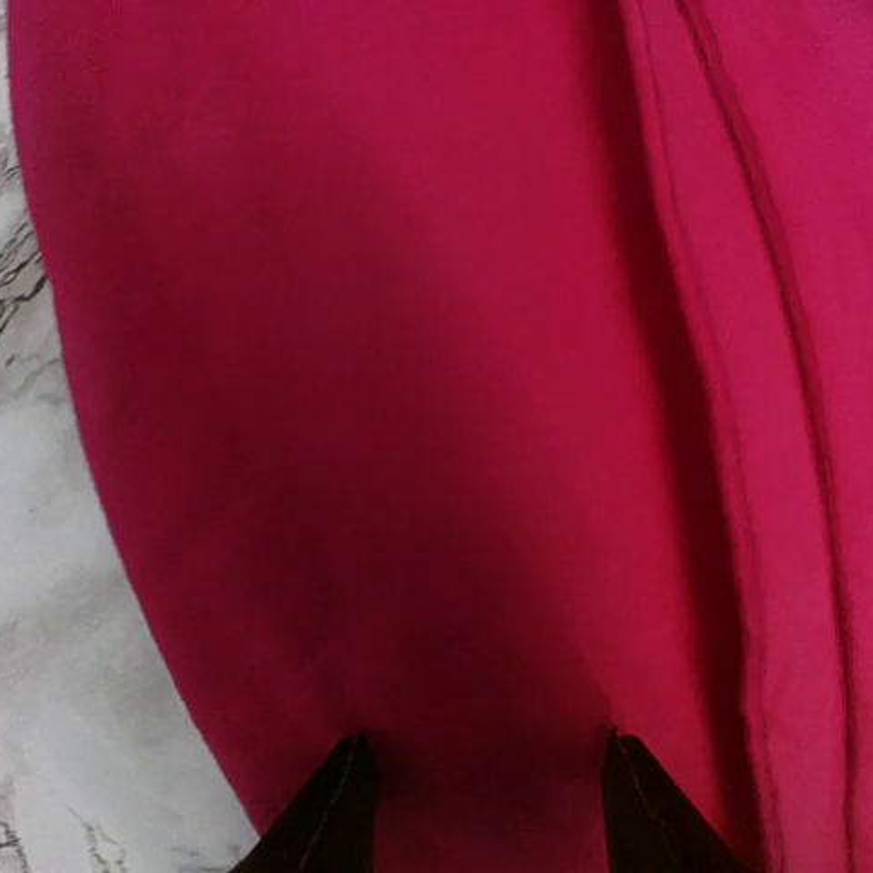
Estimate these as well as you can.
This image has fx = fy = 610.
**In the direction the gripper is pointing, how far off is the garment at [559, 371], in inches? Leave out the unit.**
0.9

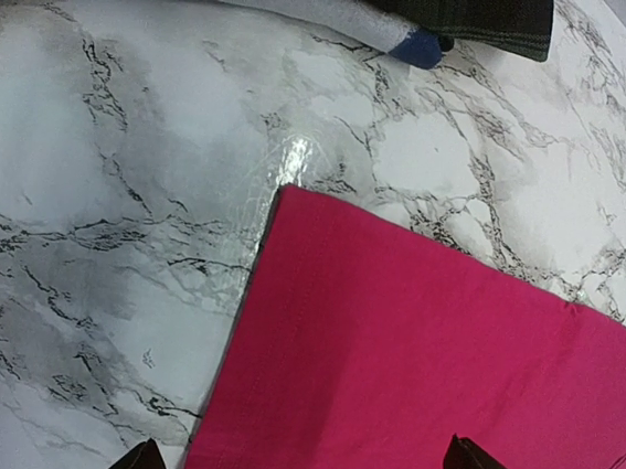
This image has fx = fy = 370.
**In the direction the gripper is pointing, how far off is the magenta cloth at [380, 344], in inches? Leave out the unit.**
2.6

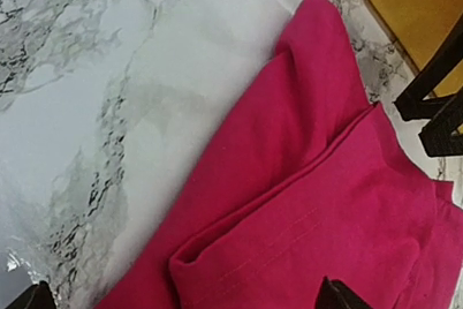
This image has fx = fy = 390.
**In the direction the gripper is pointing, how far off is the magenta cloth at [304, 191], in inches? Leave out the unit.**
2.5

